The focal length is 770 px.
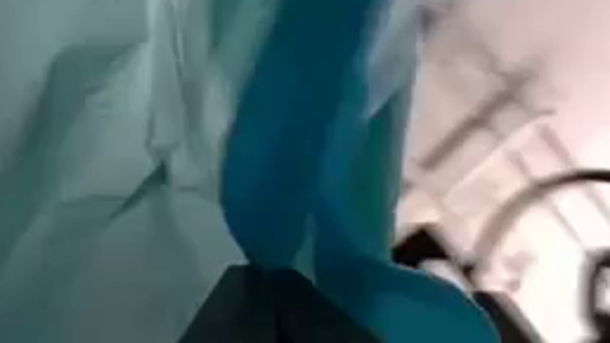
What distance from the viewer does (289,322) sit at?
0.286ft

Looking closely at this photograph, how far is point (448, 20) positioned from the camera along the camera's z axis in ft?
9.574

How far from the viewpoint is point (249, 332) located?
0.272 feet

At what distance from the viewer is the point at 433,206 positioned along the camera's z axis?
3241 millimetres

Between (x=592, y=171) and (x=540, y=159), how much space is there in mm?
201

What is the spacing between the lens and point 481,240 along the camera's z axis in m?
3.211

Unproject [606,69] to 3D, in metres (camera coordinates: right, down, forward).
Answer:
(0.917, -0.314, 2.497)

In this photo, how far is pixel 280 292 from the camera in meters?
0.097

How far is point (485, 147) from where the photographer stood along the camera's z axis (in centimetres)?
300.9

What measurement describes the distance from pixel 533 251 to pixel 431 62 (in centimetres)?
81.4

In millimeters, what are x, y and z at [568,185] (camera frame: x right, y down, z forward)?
(894, 49, 2774)

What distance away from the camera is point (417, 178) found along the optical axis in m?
3.288

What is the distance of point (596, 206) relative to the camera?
2721 mm

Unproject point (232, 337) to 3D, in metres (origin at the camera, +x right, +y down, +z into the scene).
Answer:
(-0.008, 0.018, 0.082)
